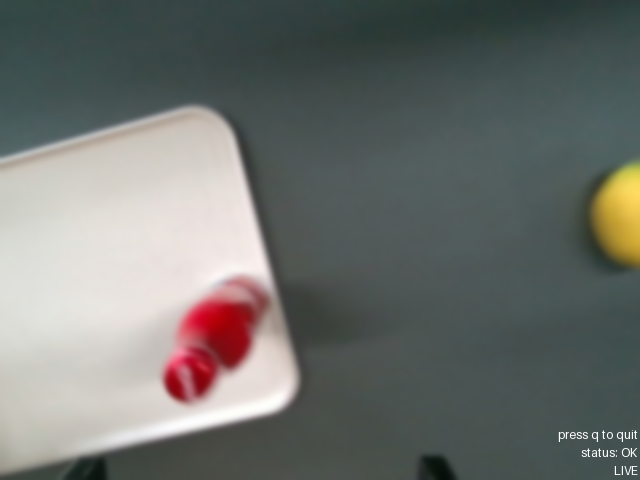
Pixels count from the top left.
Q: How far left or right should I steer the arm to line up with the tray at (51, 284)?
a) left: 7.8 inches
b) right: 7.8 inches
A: a) left: 7.8 inches
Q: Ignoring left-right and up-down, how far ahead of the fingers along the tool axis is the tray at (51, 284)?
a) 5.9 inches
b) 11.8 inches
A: b) 11.8 inches
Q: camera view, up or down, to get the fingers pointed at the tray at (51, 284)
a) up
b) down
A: a) up
